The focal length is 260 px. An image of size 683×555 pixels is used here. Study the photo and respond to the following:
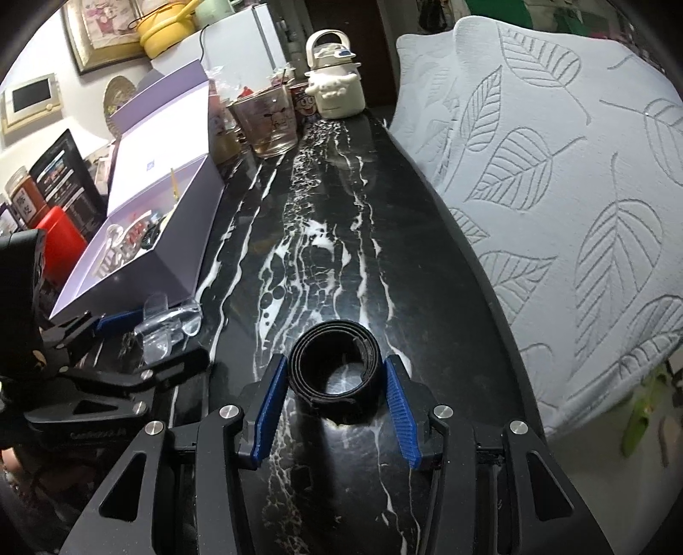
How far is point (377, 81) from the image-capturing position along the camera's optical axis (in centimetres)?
269.3

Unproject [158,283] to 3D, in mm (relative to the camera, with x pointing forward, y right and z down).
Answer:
(182, -147, -6)

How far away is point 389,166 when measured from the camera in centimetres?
26.5

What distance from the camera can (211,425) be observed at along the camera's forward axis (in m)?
0.067

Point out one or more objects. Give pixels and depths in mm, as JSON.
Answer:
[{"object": "coiled belt", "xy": [334, 367], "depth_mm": 136}]

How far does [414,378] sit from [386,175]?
211 mm

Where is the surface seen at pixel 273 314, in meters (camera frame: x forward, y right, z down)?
(0.170, -0.042, 0.016)

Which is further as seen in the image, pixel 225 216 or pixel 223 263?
pixel 225 216

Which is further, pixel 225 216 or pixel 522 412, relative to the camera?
pixel 225 216

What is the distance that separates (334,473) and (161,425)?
0.080 m

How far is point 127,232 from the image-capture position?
0.884 feet

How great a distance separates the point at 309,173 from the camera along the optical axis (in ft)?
0.967

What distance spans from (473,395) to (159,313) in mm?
217

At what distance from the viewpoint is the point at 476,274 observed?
0.508 feet

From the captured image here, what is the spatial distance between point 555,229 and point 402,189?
16.1 centimetres

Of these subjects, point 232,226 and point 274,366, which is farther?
point 232,226

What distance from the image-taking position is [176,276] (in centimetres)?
18.3

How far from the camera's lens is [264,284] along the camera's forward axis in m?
0.191
